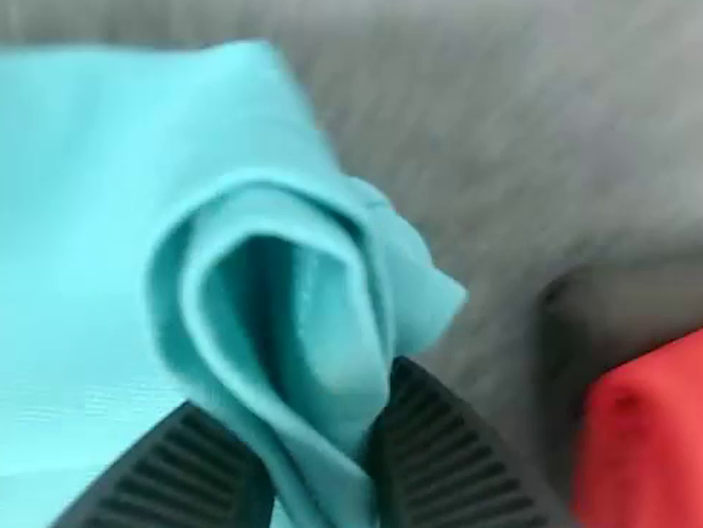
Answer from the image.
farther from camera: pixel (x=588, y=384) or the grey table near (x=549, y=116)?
The grey table near (x=549, y=116).

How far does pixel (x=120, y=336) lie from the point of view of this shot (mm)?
173 mm.

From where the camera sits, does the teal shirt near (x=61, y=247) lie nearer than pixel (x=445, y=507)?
No.

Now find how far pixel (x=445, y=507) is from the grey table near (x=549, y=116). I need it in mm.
147 mm.

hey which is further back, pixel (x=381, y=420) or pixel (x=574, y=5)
Pixel (x=574, y=5).

